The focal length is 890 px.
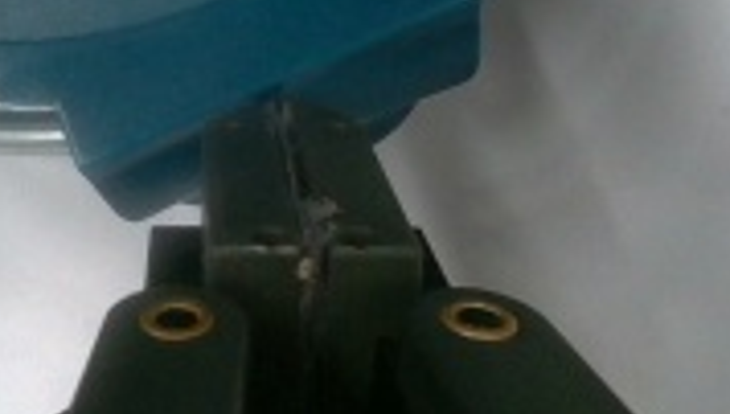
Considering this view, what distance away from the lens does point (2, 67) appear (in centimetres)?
8.8

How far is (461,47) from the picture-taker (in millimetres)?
96

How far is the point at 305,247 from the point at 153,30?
31mm

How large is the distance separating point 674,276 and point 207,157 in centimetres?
10.4

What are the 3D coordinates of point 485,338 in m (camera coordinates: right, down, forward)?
(0.009, 0.010, 0.074)

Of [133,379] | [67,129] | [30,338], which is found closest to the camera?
[133,379]

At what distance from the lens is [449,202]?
0.166 m

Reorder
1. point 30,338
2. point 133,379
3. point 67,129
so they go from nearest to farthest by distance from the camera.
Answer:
1. point 133,379
2. point 67,129
3. point 30,338

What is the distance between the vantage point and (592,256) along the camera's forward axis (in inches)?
6.48

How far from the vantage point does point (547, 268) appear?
0.164 metres

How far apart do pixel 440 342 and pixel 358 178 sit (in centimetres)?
1.8

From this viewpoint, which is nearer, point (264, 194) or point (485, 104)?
point (264, 194)

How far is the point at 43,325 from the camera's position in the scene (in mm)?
160

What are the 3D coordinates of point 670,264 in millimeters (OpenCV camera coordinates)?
(50, 9, 164)

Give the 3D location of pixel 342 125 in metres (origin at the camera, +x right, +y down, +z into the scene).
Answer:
(-0.003, -0.008, 0.092)

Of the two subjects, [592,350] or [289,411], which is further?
[592,350]

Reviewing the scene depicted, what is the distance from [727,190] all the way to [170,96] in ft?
0.369

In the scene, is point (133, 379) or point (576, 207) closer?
point (133, 379)

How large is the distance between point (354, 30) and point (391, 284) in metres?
0.027

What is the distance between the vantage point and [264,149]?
0.086 metres

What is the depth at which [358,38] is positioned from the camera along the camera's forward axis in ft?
0.295

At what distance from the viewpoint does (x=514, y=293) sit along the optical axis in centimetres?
16.3
